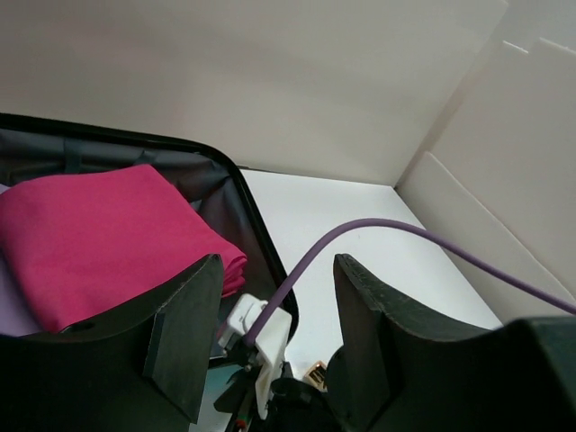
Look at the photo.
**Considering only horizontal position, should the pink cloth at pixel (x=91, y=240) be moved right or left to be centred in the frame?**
right

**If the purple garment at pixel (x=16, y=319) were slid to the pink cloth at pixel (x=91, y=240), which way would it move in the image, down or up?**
up

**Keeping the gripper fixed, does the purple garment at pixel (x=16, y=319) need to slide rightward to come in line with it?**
yes

